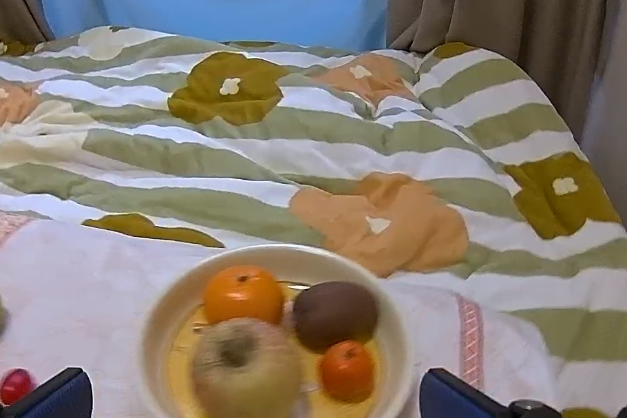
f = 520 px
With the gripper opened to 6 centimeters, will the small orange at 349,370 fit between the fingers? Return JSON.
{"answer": true}
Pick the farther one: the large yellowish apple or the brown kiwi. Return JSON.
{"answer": "brown kiwi"}
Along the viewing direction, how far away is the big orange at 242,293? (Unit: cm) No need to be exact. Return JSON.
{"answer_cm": 37}
